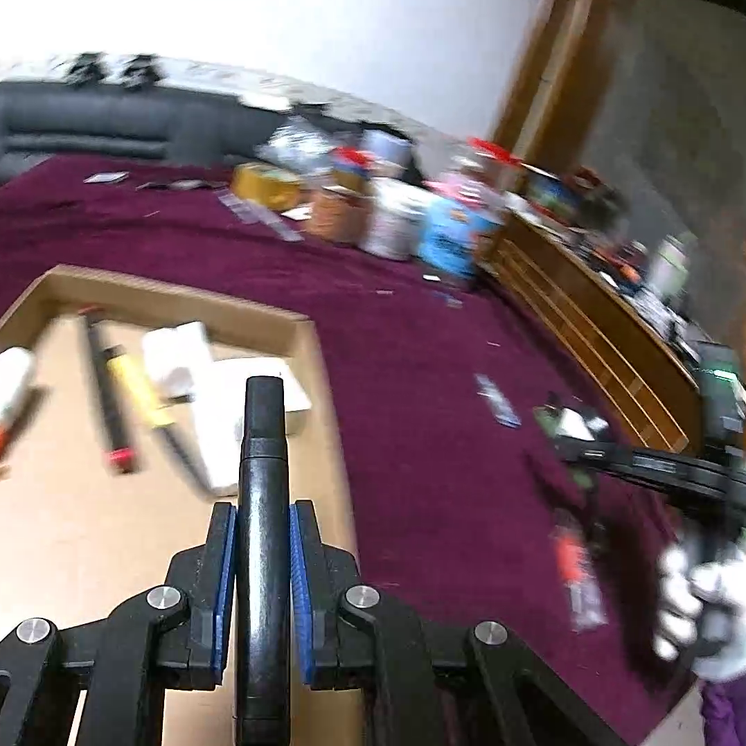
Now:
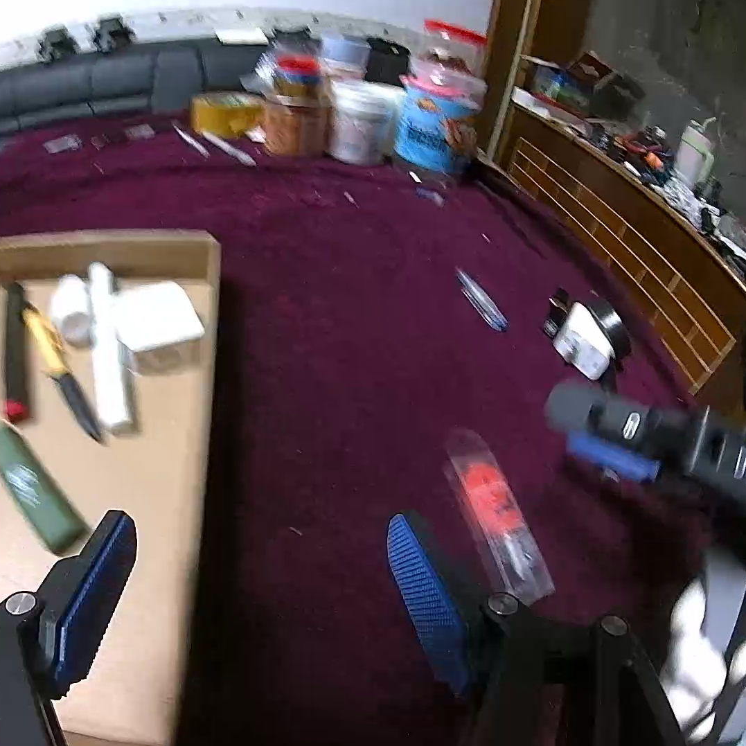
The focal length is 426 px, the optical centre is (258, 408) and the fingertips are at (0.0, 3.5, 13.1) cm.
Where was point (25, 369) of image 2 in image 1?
[114, 412]
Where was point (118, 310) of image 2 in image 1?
[219, 371]
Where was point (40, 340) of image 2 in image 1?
[132, 385]
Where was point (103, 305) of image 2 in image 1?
[201, 362]
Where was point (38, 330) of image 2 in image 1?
[130, 375]
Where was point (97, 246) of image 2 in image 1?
[187, 299]
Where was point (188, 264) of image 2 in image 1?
[272, 336]
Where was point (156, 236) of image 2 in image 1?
[239, 302]
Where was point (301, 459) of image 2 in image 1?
[384, 529]
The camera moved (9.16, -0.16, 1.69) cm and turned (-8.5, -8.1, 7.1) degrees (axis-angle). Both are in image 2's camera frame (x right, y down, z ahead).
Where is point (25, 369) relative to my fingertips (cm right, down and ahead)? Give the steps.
Match in image 1: (114, 412)
Lens distortion: too large to triangulate
Depth ≈ 22.9 cm
Right of the camera ≈ -14.0 cm
Down from the camera ≈ -2.3 cm
Offset = (right, down, depth) - fingertips = (-14.0, -2.3, 22.9) - (0.0, 3.5, 13.1) = (-14.0, -5.8, 9.8) cm
Would closing now pinch that exact spot? no
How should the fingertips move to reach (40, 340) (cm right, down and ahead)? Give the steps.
Match in image 1: (132, 385)
Lens distortion: too large to triangulate
Depth ≈ 24.3 cm
Right of the camera ≈ -13.8 cm
Down from the camera ≈ -4.3 cm
Offset = (right, down, depth) - fingertips = (-13.8, -4.3, 24.3) - (0.0, 3.5, 13.1) = (-13.8, -7.8, 11.2) cm
Would closing now pinch that exact spot? no
